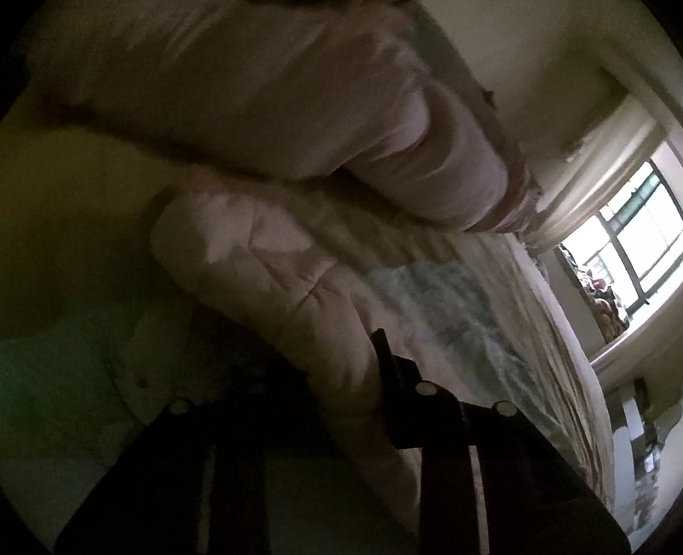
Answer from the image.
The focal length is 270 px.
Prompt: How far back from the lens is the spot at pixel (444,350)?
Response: about 28.8 cm

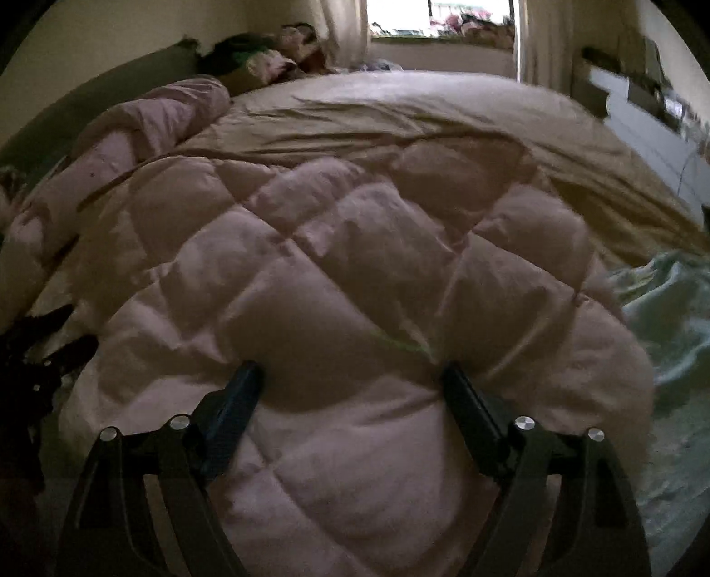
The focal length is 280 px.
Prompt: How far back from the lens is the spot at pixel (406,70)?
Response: about 176.4 cm

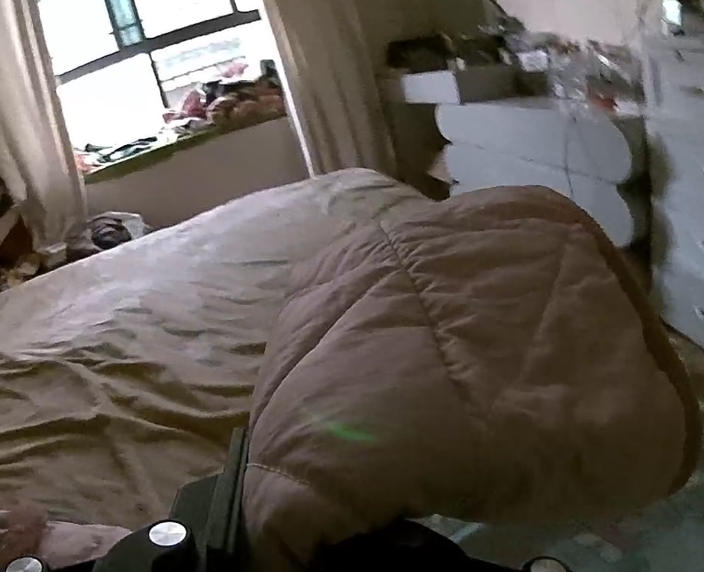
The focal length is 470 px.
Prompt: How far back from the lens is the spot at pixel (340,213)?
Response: about 111.8 cm

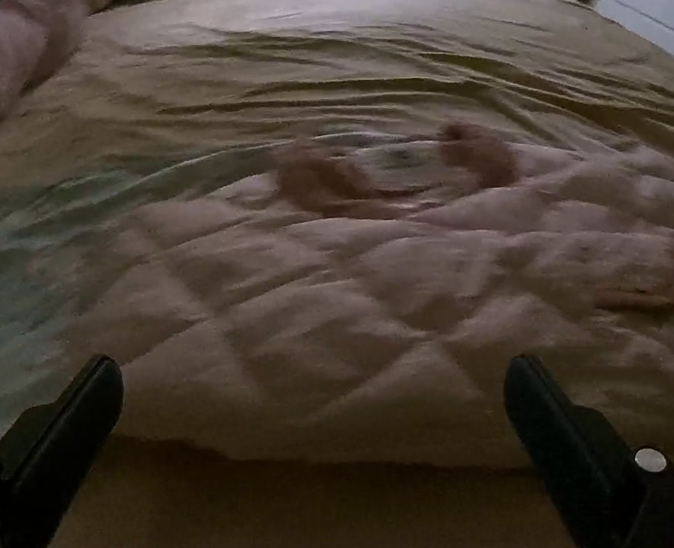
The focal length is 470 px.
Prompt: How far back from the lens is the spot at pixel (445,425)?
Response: about 20.4 cm

